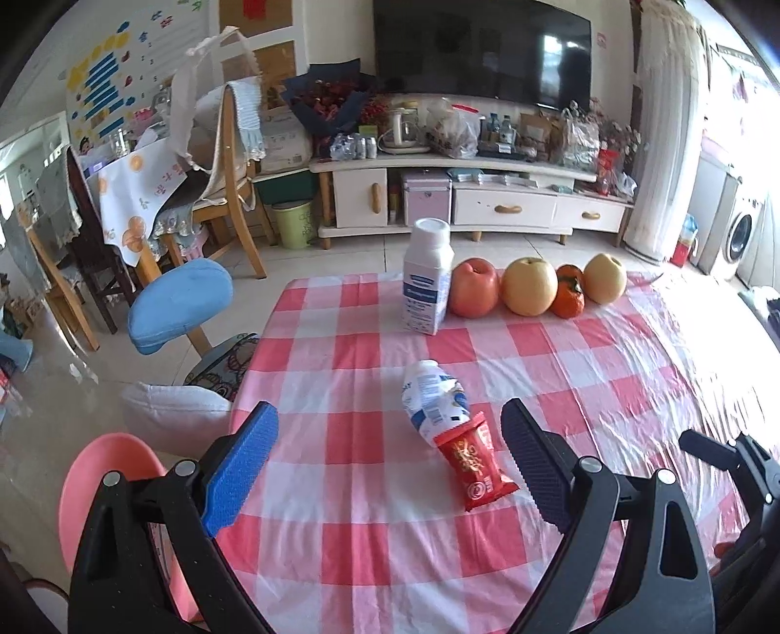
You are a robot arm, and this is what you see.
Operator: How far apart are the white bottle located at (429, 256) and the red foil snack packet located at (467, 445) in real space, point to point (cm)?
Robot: approx 18.6 cm
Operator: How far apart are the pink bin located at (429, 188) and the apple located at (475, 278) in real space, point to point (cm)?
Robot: approx 103.0 cm
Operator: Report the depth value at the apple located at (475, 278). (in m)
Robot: 0.353 m from the camera.
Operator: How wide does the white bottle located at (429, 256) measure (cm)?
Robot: I'd say 5.1 cm.
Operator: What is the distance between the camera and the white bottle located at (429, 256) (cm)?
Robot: The depth is 30.1 cm.
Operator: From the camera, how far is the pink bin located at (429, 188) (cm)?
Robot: About 122.8 cm from the camera.
